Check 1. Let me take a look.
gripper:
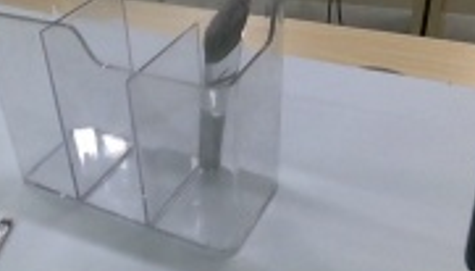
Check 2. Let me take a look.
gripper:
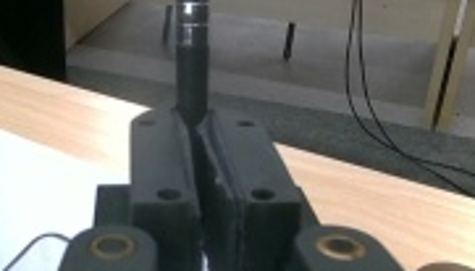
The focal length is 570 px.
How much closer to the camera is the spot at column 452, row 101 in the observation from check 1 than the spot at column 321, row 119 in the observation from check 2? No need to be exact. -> 131 centimeters.
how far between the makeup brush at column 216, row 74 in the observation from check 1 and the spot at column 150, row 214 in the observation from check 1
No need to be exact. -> 9 centimeters.
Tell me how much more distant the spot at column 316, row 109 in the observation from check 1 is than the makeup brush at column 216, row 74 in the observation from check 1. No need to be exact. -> 15 centimeters.
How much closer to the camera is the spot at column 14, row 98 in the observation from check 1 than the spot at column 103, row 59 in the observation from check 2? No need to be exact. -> 169 centimeters.
